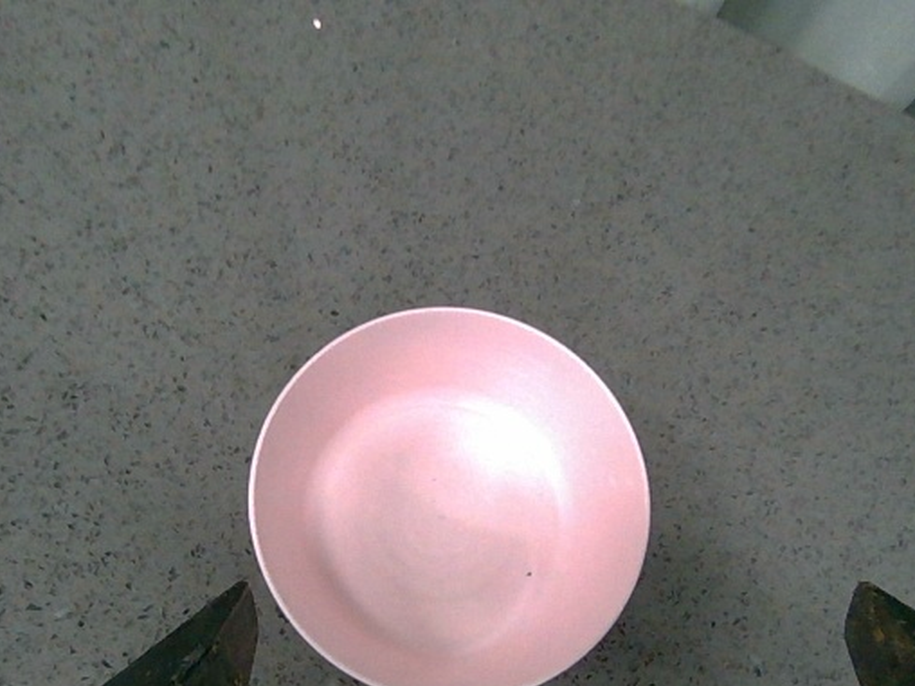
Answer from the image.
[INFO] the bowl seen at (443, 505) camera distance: 0.26 m
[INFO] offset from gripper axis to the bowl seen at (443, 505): Left by 0.02 m / down by 0.08 m
